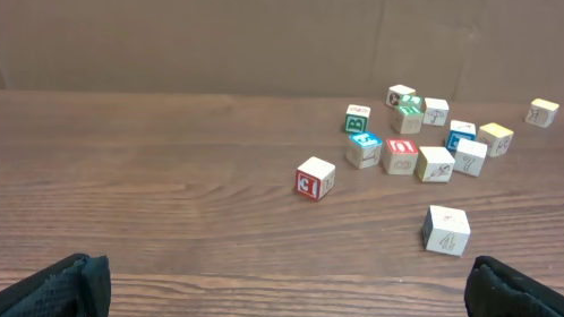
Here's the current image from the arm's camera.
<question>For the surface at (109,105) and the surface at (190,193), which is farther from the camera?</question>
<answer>surface at (109,105)</answer>
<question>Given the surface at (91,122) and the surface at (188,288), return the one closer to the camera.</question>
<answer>surface at (188,288)</answer>
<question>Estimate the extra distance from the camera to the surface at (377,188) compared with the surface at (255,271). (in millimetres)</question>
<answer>104</answer>
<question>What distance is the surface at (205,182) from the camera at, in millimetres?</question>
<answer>404</answer>
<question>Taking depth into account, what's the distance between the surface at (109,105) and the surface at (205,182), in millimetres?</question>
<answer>267</answer>
